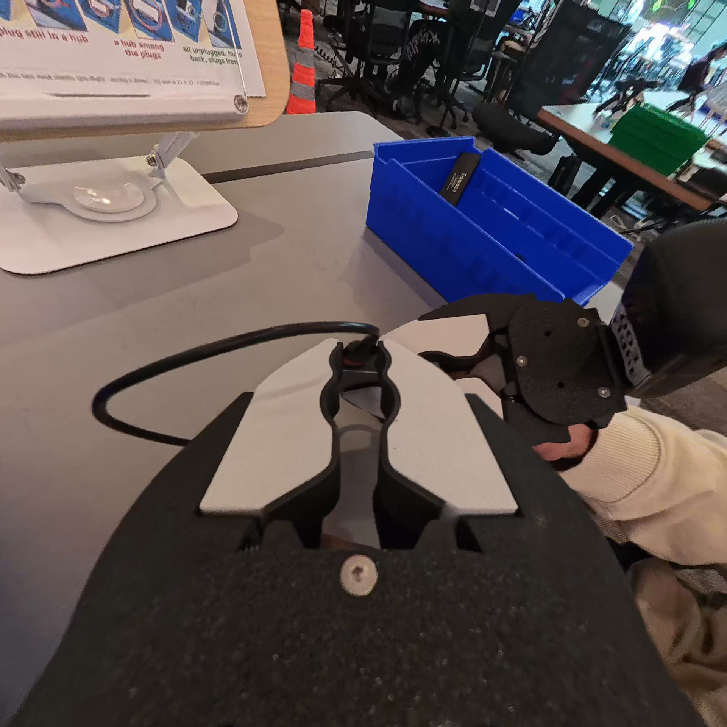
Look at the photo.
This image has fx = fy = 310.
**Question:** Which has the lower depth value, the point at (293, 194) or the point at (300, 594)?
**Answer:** Pretty sure it's the point at (300, 594).

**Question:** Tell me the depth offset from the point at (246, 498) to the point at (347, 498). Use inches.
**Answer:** The point at (347, 498) is farther by 6.6 in.

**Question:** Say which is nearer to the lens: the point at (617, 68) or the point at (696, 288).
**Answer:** The point at (696, 288) is the nearer one.

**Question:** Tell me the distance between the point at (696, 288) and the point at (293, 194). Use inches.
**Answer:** ~18.3 in

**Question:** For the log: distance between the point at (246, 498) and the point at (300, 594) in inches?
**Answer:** 1.0 in or so.

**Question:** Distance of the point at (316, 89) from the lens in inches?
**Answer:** It's about 105.6 in away.

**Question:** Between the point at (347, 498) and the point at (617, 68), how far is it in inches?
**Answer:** That's roughly 294.5 in.

